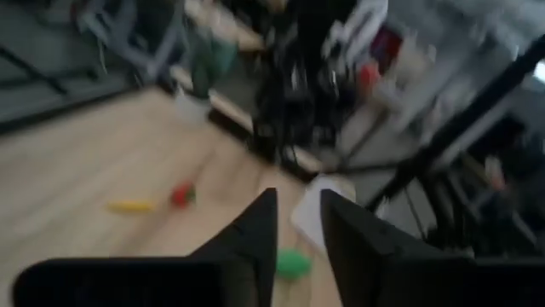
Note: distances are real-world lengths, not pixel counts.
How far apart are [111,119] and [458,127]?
31.04 inches

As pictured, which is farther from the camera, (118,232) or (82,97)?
(82,97)

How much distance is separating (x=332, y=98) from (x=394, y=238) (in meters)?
0.571

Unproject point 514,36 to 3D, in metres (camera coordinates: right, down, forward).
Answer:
(3.328, -1.660, 3.783)

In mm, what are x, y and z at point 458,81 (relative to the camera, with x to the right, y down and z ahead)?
(2916, -1183, 4326)

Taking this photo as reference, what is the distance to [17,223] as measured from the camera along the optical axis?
0.346 m

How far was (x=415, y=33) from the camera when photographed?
4.125 metres

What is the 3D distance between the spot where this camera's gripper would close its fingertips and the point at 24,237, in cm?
40.2

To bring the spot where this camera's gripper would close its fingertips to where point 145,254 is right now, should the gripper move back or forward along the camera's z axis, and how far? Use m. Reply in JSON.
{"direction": "forward", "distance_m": 0.295}

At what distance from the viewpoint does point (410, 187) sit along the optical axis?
32.82 inches

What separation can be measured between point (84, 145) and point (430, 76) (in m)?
4.895

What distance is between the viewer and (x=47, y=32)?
2.142 m

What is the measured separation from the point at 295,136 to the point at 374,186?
572 millimetres

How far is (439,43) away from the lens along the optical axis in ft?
13.613

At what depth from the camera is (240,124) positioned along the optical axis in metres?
0.873

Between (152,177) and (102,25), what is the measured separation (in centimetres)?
149.4

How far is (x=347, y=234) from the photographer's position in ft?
0.254

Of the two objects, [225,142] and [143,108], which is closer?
[143,108]

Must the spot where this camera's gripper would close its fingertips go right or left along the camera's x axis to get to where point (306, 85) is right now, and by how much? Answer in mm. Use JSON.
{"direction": "right", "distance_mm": 59}

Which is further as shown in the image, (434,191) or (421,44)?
(421,44)

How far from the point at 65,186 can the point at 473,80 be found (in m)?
5.351

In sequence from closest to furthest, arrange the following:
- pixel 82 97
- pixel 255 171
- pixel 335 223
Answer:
pixel 335 223
pixel 82 97
pixel 255 171

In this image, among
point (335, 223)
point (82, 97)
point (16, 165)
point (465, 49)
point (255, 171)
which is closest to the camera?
point (335, 223)

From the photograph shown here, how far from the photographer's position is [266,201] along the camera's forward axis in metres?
0.093

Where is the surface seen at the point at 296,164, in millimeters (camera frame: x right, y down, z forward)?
(67, 24, 834)

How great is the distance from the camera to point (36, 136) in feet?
1.481

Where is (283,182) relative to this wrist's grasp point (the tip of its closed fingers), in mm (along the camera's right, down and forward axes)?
(16, 54, 654)
